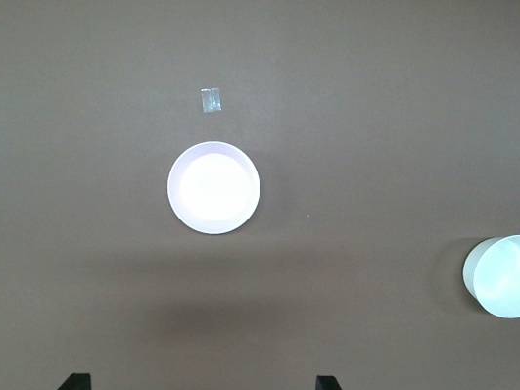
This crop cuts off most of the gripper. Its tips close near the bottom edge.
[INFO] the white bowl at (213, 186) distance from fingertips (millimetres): 393
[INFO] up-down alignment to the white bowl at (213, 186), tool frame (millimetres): up 103
